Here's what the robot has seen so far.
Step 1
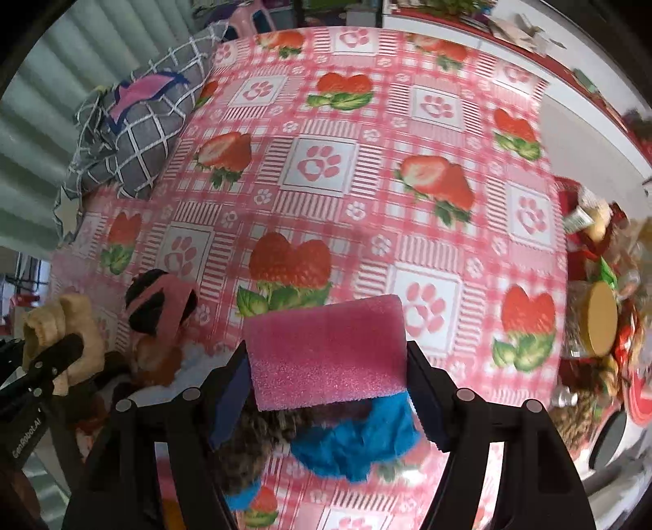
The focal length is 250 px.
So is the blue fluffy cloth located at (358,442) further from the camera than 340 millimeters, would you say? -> no
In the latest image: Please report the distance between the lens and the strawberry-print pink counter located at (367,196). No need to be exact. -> approximately 230 millimeters
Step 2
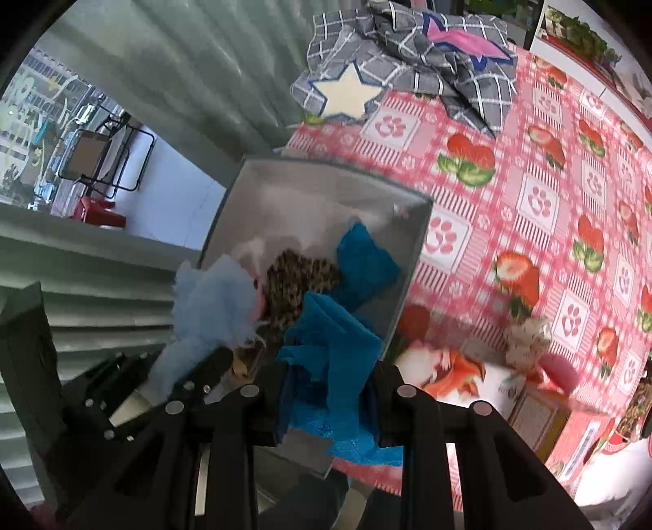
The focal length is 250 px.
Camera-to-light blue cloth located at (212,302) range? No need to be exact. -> approximately 154 millimeters
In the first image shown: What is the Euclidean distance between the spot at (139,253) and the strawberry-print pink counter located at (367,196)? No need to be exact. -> approximately 273 millimeters
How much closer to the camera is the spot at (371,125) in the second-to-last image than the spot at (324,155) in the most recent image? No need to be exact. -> 81 millimeters
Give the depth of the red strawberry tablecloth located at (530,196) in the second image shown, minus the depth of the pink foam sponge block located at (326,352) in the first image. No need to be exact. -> 153 millimeters
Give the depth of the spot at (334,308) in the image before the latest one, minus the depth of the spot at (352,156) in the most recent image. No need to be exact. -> -208 millimeters
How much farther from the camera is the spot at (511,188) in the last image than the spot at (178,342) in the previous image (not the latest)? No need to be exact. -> 40 millimeters
